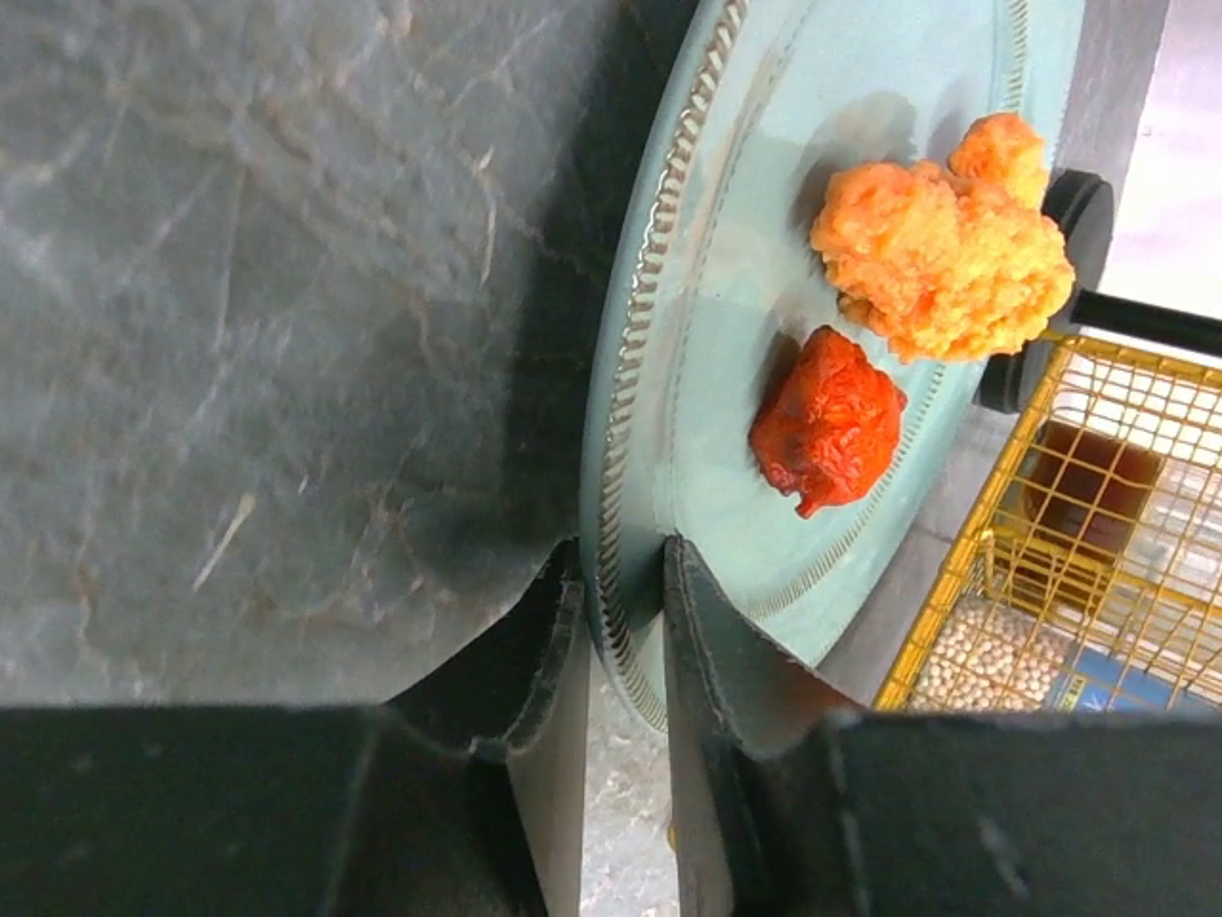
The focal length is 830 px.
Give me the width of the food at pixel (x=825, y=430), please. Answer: It measures about 3.3 cm.
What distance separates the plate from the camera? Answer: The plate sits about 15.5 cm away.
